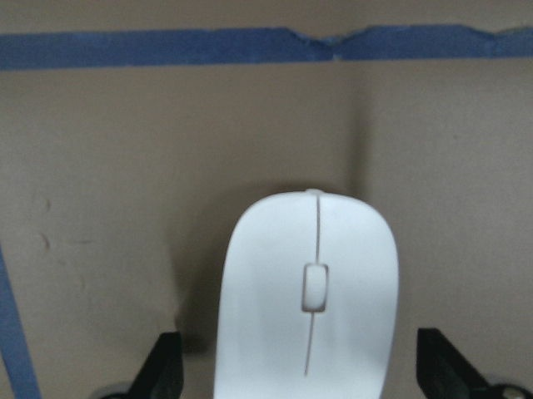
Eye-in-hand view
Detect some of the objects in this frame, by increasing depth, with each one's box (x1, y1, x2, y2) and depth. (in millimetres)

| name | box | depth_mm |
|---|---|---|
| blue tape | [0, 25, 533, 71] | 116 |
| white computer mouse | [214, 190, 398, 399] | 117 |
| blue tape | [0, 249, 41, 399] | 144 |

